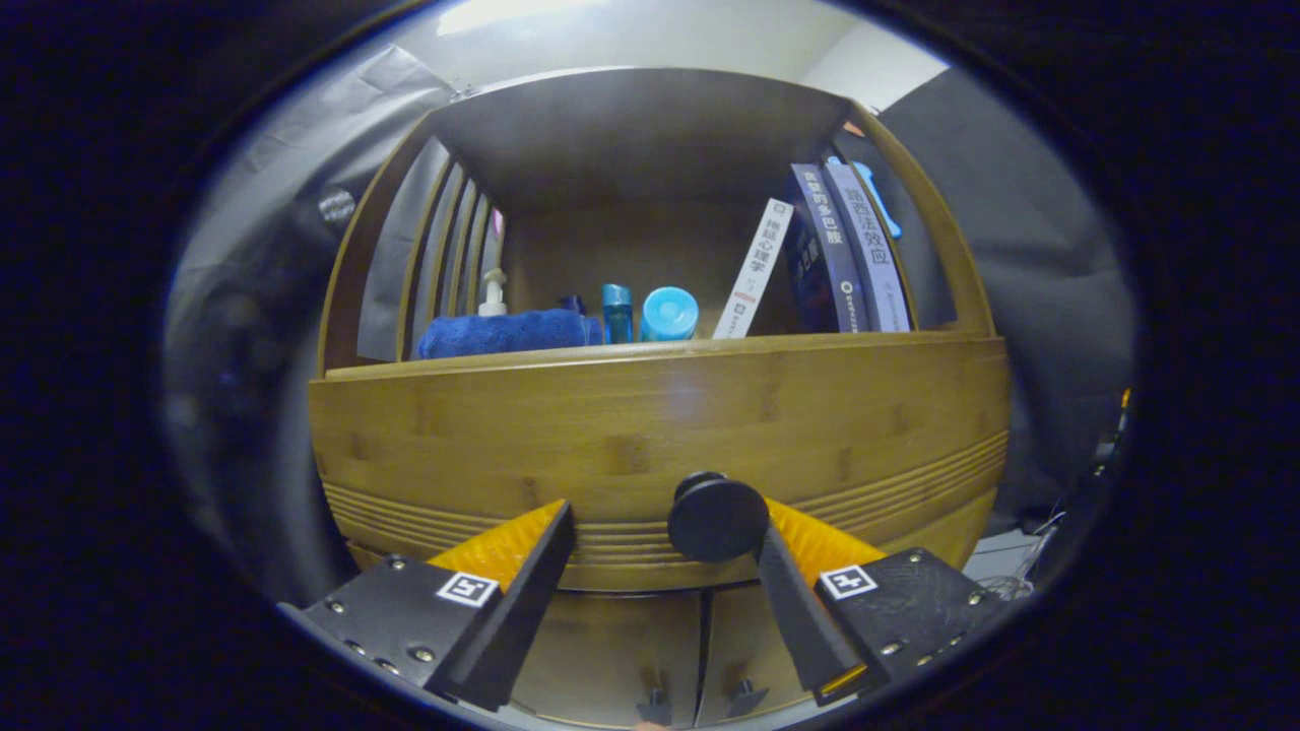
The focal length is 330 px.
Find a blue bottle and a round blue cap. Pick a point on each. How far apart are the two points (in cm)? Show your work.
Blue bottle: at (615, 295), depth: about 44.6 cm
Round blue cap: at (670, 311), depth: about 18.2 cm
Offset across the image: about 11.0 cm
Depth offset = 44.6 - 18.2 = 26.4 cm
Straight-line distance = sqrt(offset across the image^2 + depth offset^2) = sqrt(11.0^2 + 26.4^2) = 28.6 cm
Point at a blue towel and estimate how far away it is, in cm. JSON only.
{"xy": [553, 328], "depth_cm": 28.8}
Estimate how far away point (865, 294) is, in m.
0.28
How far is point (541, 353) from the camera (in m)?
0.16
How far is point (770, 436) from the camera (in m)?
0.15
